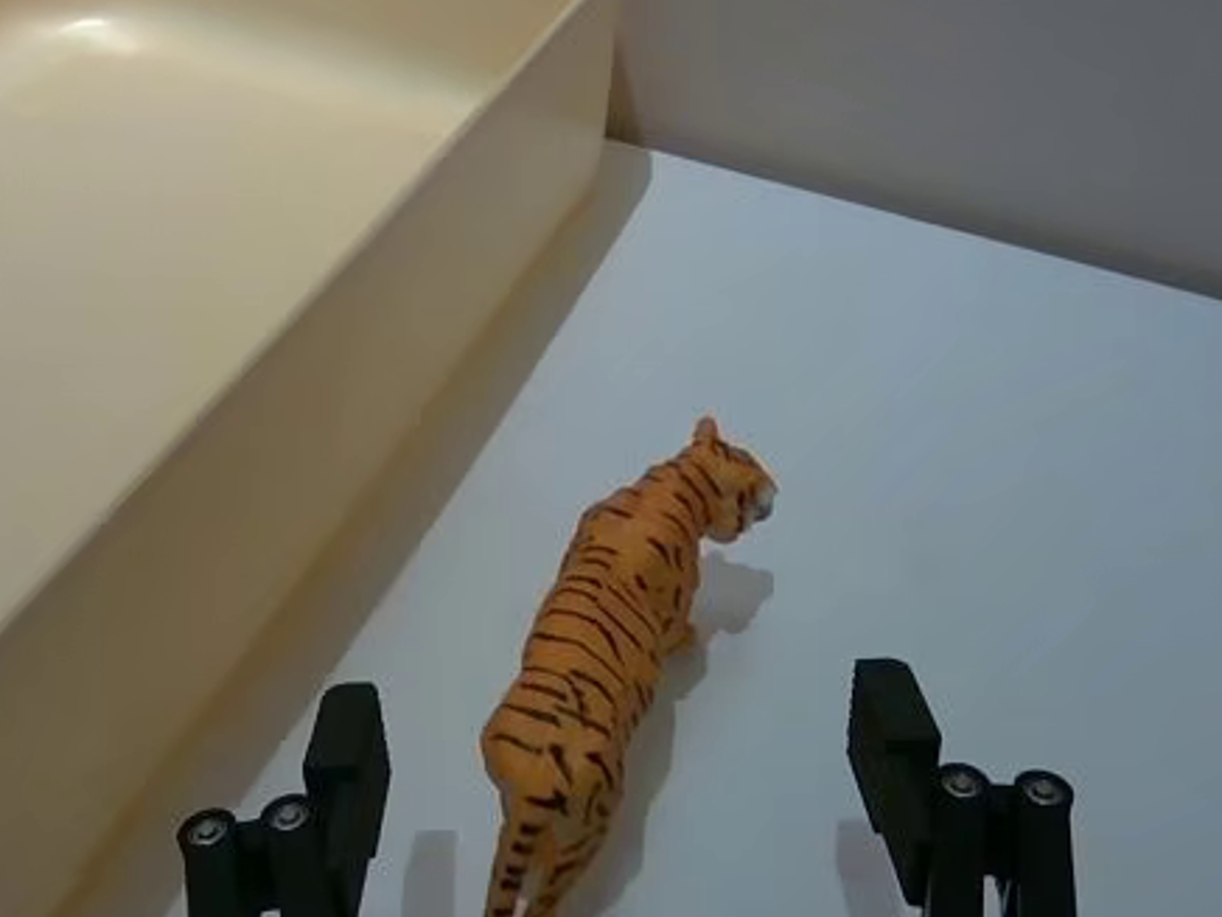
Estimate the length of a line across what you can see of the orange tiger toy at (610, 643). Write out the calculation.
Physical span: about 9.5 cm
Edges: (487, 888), (718, 430)
Span in pixels = sqrt((718 - 487)^2 + (888 - 430)^2) = 513 px
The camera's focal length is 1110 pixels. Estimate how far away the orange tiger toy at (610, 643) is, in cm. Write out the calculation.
Distance = focal length * physical span / span in pixels = 1110 * 9.5 / 513 = 20.6 cm
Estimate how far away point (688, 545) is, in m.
0.204
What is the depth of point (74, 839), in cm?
19.3
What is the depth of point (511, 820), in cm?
17.1
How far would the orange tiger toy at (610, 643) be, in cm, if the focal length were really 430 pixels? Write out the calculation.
Distance = focal length * physical span / span in pixels = 430 * 9.5 / 513 = 8.0 cm
